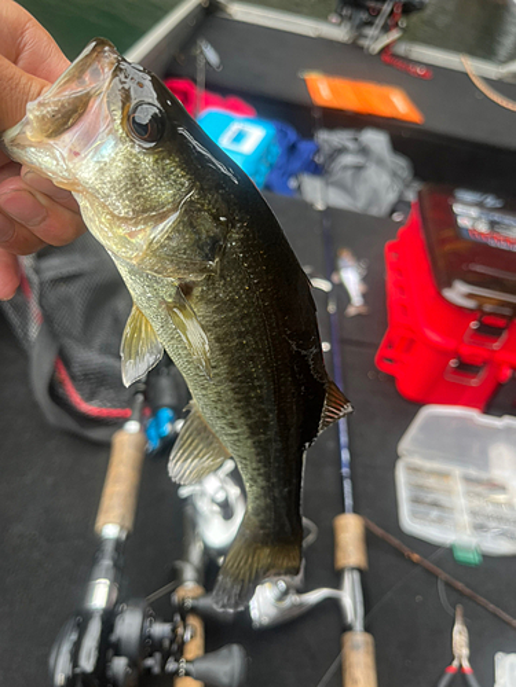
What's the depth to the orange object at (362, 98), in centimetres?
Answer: 96.4 cm
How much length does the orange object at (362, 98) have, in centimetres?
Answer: 18.9 cm
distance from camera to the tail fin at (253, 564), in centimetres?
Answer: 30.9 cm
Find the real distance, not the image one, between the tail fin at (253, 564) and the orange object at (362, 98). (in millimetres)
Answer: 836 mm
